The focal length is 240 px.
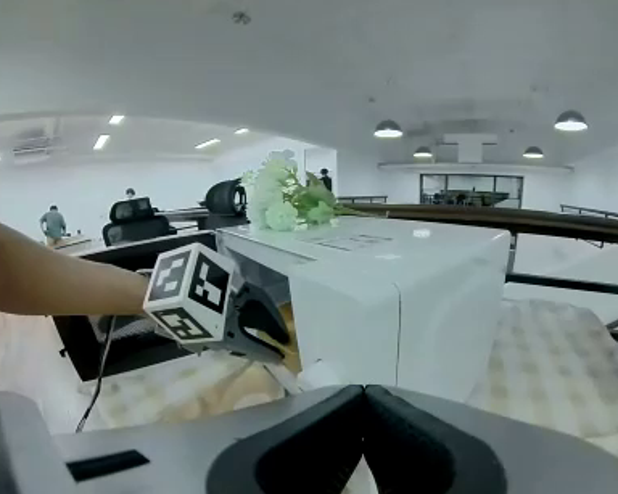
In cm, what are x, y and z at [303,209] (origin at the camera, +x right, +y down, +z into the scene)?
(-1.0, -6.0, 39.7)

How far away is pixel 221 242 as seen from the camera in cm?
48.0

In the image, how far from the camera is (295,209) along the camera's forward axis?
36.2 cm

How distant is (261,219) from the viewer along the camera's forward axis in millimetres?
404

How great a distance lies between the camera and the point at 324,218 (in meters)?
0.421

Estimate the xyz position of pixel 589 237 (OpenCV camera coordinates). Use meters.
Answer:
(0.876, -0.056, 0.460)

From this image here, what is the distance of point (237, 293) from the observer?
31.1 cm

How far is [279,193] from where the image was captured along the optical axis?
0.369 meters

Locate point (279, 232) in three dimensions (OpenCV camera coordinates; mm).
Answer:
(-45, -22, 370)

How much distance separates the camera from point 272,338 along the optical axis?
0.342 metres

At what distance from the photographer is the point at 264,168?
390mm

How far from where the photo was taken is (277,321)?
0.337m
